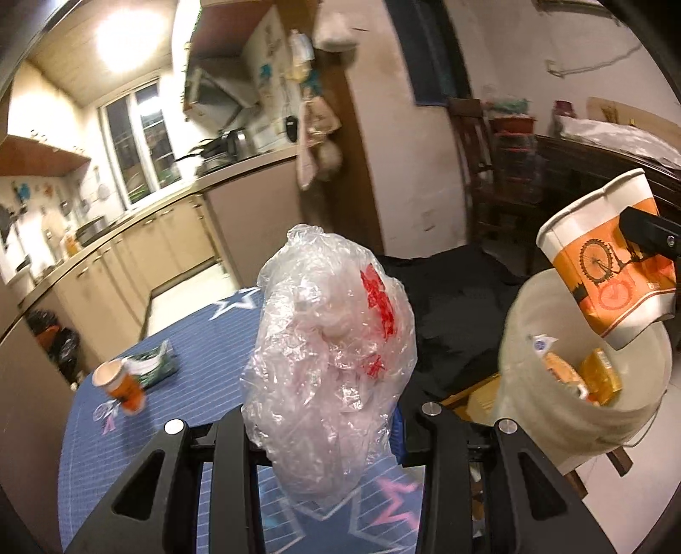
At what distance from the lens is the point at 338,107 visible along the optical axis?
76.5cm

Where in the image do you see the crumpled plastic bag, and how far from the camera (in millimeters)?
(330, 358), 70 millimeters

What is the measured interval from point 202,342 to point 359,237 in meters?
0.840

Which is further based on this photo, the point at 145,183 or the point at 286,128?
the point at 145,183

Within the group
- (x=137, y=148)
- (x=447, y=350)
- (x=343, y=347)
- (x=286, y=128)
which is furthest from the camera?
(x=137, y=148)

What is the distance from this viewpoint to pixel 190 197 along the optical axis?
79.57 inches

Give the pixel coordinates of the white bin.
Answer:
[566,431]

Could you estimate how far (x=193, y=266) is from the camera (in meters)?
2.272

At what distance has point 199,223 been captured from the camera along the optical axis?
84.87 inches

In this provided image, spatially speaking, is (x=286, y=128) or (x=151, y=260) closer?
(x=286, y=128)

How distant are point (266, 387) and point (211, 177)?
1.012 meters

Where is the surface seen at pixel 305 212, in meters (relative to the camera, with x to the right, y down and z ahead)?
(-0.155, -0.345, 1.139)

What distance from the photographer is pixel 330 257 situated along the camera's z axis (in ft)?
0.262

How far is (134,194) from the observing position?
2.058 metres

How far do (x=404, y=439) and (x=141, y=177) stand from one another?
3208 millimetres

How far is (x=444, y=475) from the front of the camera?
0.050m

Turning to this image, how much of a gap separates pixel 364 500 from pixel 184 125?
3164 mm

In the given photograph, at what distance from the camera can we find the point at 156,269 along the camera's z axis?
6.788 ft

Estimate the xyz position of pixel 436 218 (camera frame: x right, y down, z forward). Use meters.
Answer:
(0.486, -0.355, 1.221)
